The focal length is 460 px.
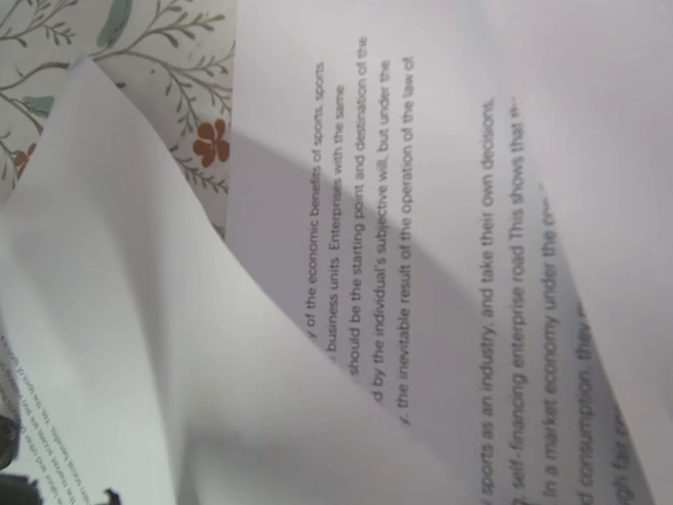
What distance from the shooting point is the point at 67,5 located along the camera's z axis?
0.182 m

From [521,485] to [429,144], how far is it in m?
0.076

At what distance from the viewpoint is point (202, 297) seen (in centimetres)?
13.7

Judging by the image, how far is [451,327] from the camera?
0.108 m

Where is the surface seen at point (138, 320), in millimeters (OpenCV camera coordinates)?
(-65, 21, 146)

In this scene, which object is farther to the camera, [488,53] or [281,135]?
[281,135]

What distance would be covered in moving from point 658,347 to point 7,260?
0.211 m

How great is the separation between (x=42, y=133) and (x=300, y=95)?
0.115 m

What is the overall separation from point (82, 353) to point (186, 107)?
0.281 feet

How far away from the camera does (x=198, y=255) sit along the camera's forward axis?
0.140 metres

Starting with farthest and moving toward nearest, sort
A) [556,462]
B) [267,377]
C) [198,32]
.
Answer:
1. [198,32]
2. [267,377]
3. [556,462]

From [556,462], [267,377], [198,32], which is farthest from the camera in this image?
[198,32]

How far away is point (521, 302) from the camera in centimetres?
10.3

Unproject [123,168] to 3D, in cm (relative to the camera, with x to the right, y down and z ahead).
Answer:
(-7.4, -2.7, 15.8)

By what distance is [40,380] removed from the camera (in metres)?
0.161

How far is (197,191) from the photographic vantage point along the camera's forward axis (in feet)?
0.471

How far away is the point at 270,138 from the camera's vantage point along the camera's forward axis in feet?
0.444

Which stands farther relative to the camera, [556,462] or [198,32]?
[198,32]

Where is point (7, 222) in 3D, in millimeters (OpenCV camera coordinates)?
(-132, -11, 180)

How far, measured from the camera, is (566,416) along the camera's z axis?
0.097 meters

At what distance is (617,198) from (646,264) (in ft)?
0.045

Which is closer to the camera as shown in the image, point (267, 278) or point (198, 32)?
point (267, 278)

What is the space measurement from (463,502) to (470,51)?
0.325ft
